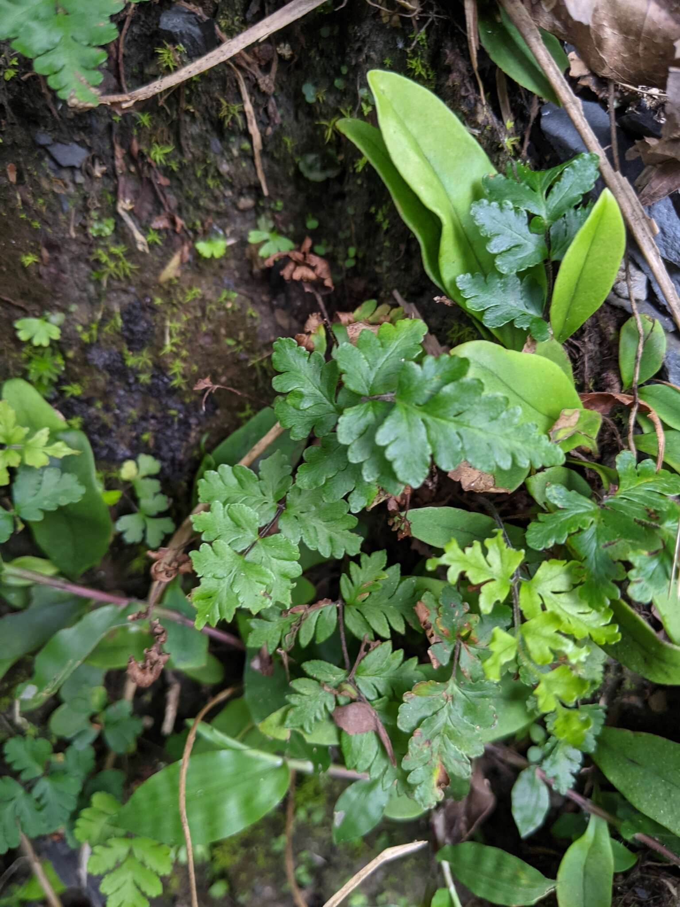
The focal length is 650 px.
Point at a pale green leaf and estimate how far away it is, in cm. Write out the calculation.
Position in the image: (589, 269)
Endpoints: (559, 341), (614, 198)
Span in the image = √((614 - 559)² + (341 - 198)²) = 153 px
Physical span ≈ 3.9 cm
Distance = focal length · physical span / span in the image = 650 · 3.9 / 153 = 16.6 cm
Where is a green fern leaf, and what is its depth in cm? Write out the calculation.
Position in the image: (443, 732)
Endpoints: (418, 801), (476, 672)
Span in the image = √((476 - 418)² + (801 - 672)²) = 141 px
Physical span ≈ 3.5 cm
Distance = focal length · physical span / span in the image = 650 · 3.5 / 141 = 16.1 cm
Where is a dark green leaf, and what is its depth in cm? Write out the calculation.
Position in the image: (206, 797)
Endpoints: (116, 821), (288, 776)
Span in the image = √((288 - 116)² + (821 - 776)²) = 178 px
Physical span ≈ 5.3 cm
Distance = focal length · physical span / span in the image = 650 · 5.3 / 178 = 19.4 cm
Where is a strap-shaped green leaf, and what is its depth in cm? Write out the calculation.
Position in the image: (399, 193)
Endpoints: (350, 119), (442, 288)
Span in the image = √((442 - 350)² + (288 - 119)²) = 192 px
Physical span ≈ 5.2 cm
Distance = focal length · physical span / span in the image = 650 · 5.2 / 192 = 17.6 cm
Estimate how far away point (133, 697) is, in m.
0.23
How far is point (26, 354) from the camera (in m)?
0.21
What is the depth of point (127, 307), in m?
0.21
